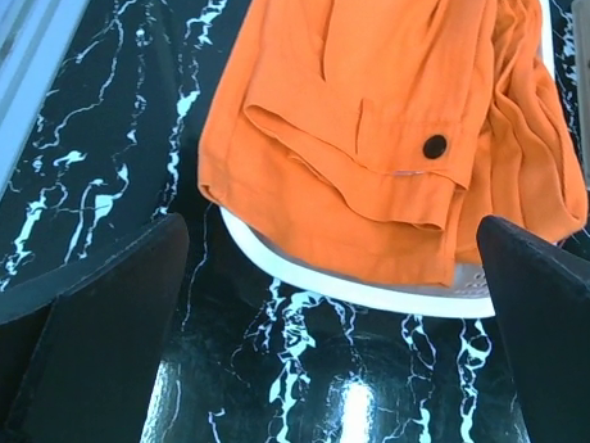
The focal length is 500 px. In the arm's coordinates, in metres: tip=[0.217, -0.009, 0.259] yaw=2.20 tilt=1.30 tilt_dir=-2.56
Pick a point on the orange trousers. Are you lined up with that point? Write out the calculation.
Orange trousers: pixel (385, 112)
Going straight down, the gripper lands at: (278, 329)
Error right in the image ≈ 0.075 m
Error up in the image ≈ 0.169 m
Image right, in the arm's axes = (cos(yaw), sin(yaw)) = (cos(2.20), sin(2.20)) = (-0.589, 0.808)
Image up, in the arm's axes = (-sin(yaw), cos(yaw)) = (-0.808, -0.589)
Move = error right × image right + error up × image up = 0.075 × (-0.589, 0.808) + 0.169 × (-0.808, -0.589) = (-0.181, -0.039) m
Target = tip + move = (0.217, -0.009) + (-0.181, -0.039) = (0.036, -0.048) m
Length of the move = √((-0.181)² + (-0.039)²) = 0.185 m
Lined up (within 0.02 m)? 0.185 ≥ 0.02, so no
